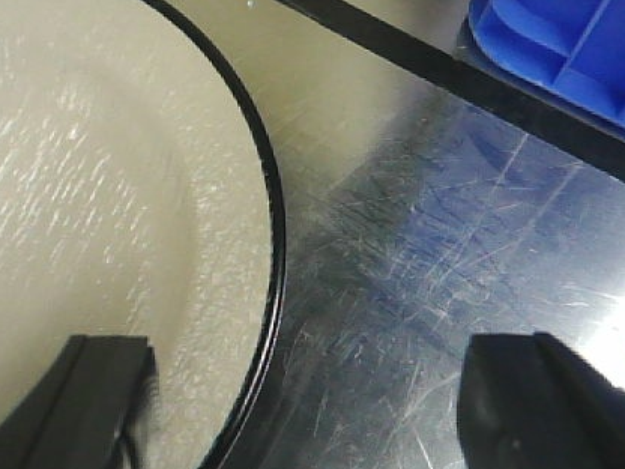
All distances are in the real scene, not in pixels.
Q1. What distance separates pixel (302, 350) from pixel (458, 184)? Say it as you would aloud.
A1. ten centimetres

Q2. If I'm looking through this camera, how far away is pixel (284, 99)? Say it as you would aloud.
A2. thirty-three centimetres

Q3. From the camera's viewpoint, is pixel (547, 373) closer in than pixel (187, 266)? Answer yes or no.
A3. yes

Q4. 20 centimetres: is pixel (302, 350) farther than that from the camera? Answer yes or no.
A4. yes

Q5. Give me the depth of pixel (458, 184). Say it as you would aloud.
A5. thirty-two centimetres

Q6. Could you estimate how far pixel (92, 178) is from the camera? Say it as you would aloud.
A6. twenty-eight centimetres

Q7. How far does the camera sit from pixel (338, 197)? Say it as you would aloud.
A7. thirty-one centimetres

